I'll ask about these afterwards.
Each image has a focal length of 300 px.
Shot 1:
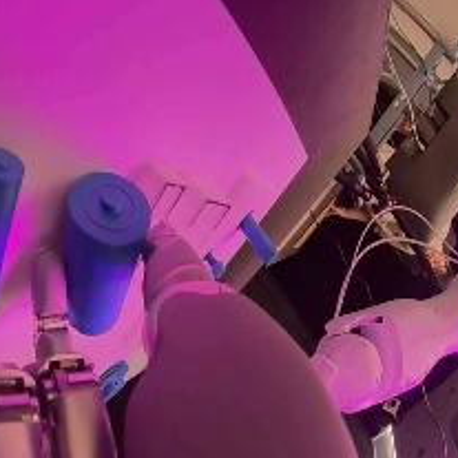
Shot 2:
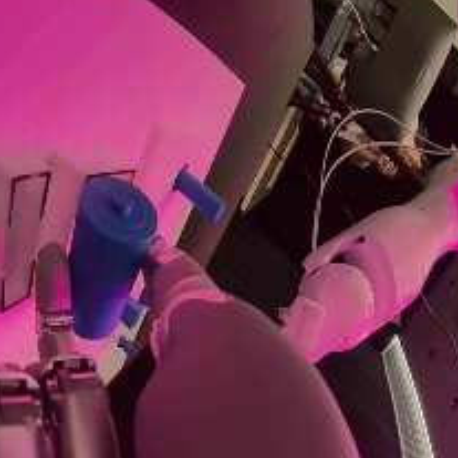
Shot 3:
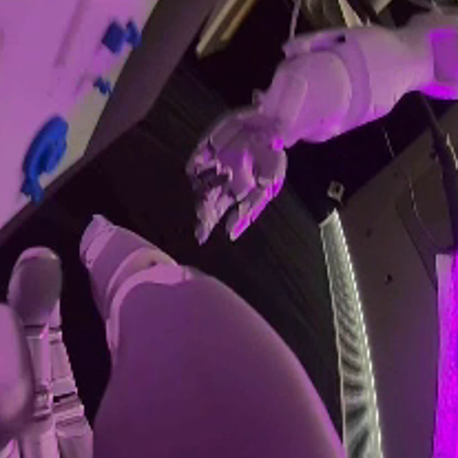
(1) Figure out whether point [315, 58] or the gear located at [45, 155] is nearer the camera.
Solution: the gear located at [45, 155]
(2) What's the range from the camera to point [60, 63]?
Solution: 21.5 cm
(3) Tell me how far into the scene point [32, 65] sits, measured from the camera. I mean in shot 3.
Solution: 17.6 cm
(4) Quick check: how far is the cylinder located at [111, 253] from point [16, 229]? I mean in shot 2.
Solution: 3.7 cm
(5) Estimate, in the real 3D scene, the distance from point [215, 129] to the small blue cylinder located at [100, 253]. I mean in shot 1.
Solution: 9.2 cm
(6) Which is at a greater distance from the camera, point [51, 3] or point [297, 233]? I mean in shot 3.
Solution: point [297, 233]
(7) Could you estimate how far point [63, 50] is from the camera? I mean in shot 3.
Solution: 20.4 cm
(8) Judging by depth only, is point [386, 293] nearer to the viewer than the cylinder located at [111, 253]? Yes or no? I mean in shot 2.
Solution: no
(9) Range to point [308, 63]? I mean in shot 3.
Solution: 36.7 cm
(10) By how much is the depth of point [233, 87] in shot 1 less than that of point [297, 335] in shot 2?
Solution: 19.4 cm
